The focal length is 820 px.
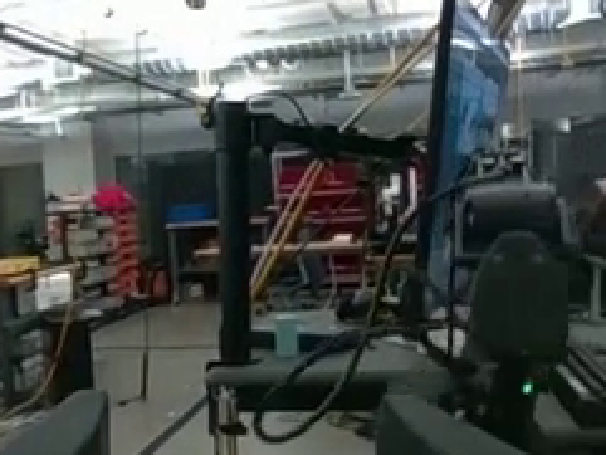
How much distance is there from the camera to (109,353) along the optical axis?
557.0 centimetres

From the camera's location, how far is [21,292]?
495.3 cm

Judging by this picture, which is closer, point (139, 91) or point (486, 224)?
point (486, 224)

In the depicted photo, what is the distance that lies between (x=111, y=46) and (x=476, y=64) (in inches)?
192.21

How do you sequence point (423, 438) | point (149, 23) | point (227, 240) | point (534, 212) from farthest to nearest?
point (149, 23)
point (227, 240)
point (534, 212)
point (423, 438)

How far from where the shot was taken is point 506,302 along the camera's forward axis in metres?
0.54

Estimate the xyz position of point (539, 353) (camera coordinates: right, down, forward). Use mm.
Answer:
(146, 80, 538)

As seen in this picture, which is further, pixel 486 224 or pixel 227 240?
pixel 227 240

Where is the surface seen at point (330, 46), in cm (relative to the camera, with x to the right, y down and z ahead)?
(16.0, -125.0, 585.4)

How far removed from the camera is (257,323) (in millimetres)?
1365

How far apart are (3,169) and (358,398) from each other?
501.5cm

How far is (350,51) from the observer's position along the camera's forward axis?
5.87 m

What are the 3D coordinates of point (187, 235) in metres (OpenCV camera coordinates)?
(-0.860, 0.055, 5.914)

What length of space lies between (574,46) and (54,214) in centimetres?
377.0

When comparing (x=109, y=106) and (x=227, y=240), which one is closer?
(x=227, y=240)

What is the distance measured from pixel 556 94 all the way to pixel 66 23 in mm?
3465

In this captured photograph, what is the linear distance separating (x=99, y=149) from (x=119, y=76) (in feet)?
1.78

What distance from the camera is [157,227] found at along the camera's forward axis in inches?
233.17

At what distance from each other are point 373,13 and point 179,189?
1.81m

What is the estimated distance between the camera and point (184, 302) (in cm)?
602.6

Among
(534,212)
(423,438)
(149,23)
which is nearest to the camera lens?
(423,438)

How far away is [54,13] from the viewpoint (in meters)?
5.67

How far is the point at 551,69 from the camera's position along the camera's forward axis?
603.3 cm
